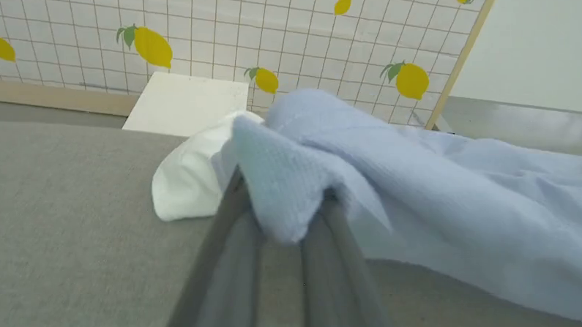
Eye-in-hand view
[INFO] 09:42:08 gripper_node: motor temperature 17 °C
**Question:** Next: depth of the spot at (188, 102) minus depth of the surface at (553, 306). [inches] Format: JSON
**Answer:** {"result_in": 19.2}

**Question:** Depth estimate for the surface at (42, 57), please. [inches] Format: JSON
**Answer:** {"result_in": 29.1}

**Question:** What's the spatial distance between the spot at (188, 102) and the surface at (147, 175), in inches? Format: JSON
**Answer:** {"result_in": 18.9}

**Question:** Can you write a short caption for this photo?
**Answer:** Gripper handling cloth near a lemon-patterned wall

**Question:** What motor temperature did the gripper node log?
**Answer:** 17 °C

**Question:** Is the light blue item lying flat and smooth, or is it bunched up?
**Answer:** Bunched up and wrinkled

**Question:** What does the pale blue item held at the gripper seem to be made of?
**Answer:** Soft fabric

